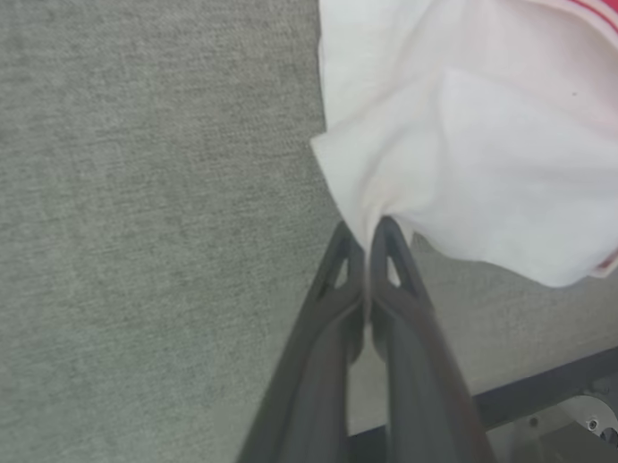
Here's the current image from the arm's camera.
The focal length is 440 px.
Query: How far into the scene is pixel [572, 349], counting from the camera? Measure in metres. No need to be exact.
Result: approx. 0.17 m
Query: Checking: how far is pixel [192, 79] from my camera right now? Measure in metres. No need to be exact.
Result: approx. 0.13 m
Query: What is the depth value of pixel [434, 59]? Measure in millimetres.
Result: approx. 119 mm
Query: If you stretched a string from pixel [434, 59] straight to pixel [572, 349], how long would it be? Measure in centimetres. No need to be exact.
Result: approx. 14 cm
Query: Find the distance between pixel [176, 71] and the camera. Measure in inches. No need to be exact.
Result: approx. 5 in
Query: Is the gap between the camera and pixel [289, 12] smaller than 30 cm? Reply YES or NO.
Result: YES
